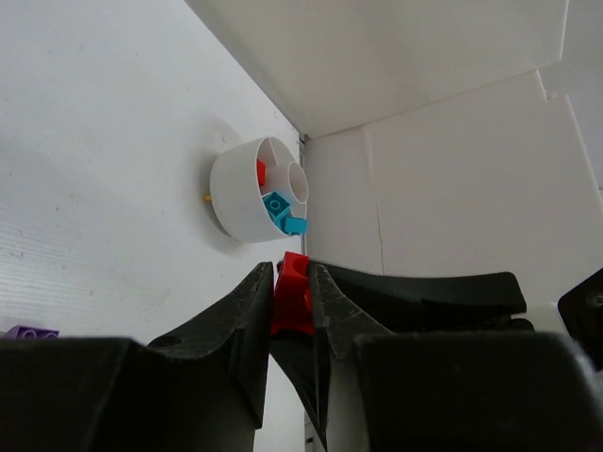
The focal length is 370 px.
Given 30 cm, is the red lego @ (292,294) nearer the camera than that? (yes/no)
Yes.
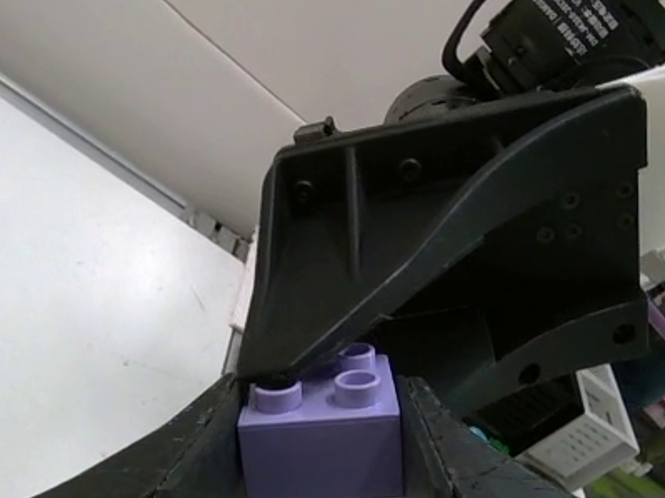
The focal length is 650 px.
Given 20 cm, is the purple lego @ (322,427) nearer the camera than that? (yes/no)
Yes.
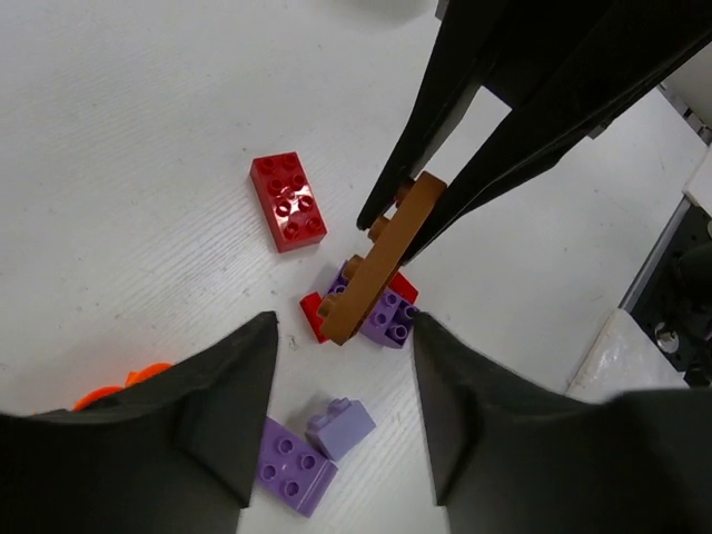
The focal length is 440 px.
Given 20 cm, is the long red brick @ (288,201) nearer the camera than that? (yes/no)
No.
